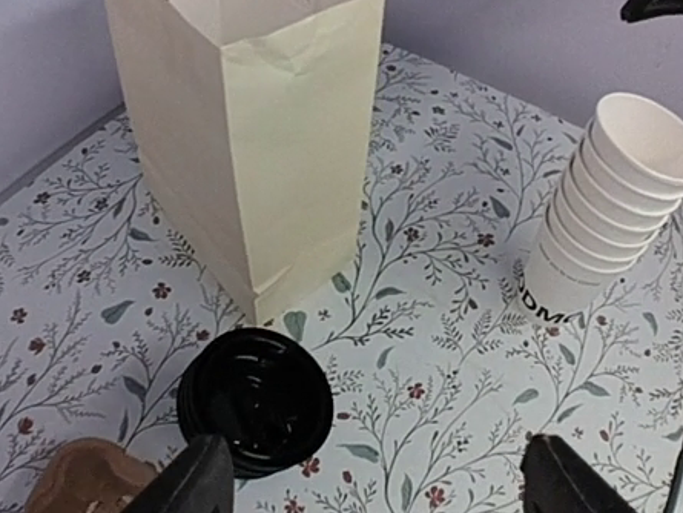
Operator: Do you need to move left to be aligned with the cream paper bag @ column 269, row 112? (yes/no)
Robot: yes
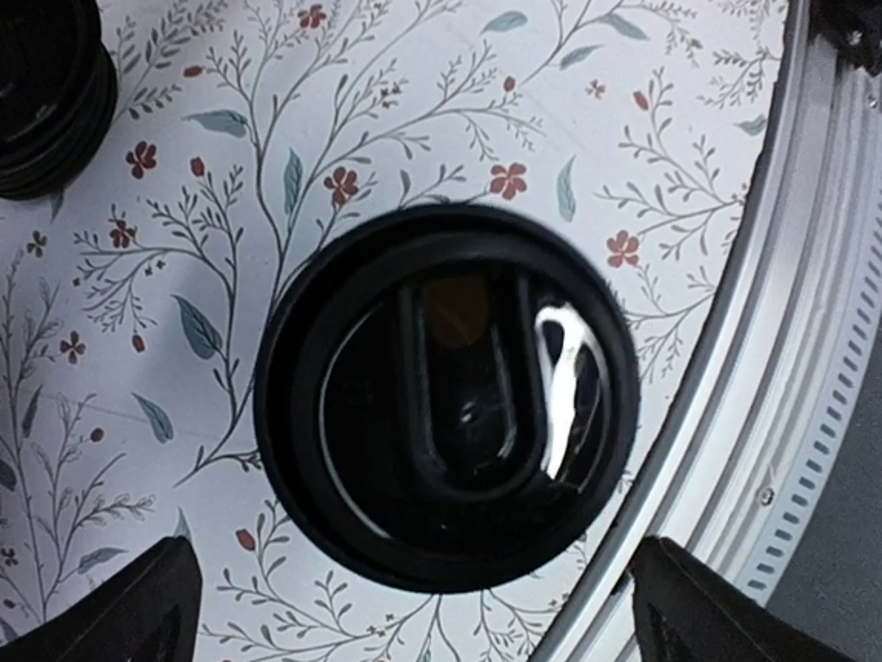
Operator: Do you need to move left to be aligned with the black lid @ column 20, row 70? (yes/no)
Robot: yes
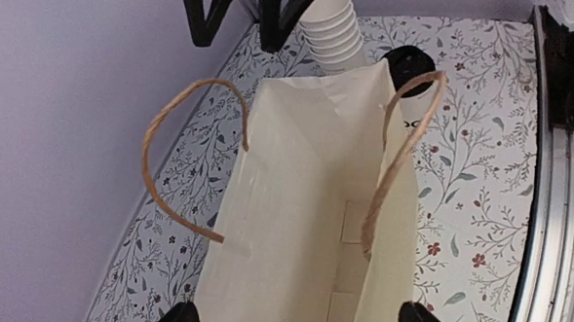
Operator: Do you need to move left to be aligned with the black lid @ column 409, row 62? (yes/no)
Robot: no
